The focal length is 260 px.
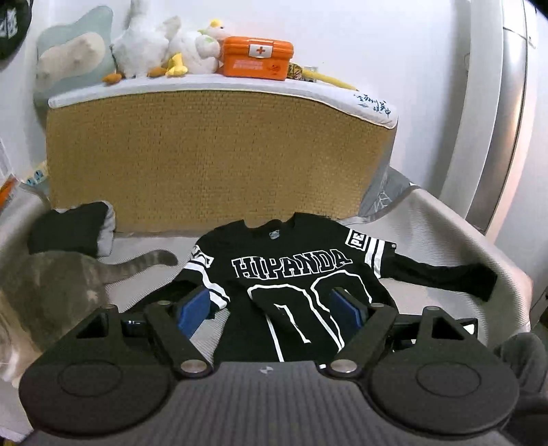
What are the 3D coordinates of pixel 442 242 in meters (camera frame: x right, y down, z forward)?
(0.509, 0.029, 0.648)

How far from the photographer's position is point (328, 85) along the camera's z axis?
2.321 feet

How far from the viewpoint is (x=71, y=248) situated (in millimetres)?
465

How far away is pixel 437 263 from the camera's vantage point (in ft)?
2.07

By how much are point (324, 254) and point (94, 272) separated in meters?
0.56

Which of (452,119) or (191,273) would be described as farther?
(452,119)

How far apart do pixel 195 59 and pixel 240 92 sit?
169 millimetres

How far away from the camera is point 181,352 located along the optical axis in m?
0.07

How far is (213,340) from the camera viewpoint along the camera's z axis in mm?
433

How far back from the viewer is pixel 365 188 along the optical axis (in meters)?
0.84

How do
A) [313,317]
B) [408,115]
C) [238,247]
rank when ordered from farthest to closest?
[408,115] → [238,247] → [313,317]

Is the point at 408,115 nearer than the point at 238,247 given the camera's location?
No

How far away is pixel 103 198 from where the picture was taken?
0.63 m

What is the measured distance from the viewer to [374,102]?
728mm

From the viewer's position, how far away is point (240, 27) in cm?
63.0

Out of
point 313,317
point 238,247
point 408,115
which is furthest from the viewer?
point 408,115

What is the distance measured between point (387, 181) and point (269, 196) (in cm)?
46.0

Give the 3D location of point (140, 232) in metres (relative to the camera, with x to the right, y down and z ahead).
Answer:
(-0.377, 0.001, 0.670)

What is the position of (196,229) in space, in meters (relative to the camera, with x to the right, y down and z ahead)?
(-0.217, -0.009, 0.718)

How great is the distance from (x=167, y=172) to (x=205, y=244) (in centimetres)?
22.8

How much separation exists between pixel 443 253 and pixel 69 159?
1127 mm

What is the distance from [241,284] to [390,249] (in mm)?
441

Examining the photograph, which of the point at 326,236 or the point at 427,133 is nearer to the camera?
the point at 326,236
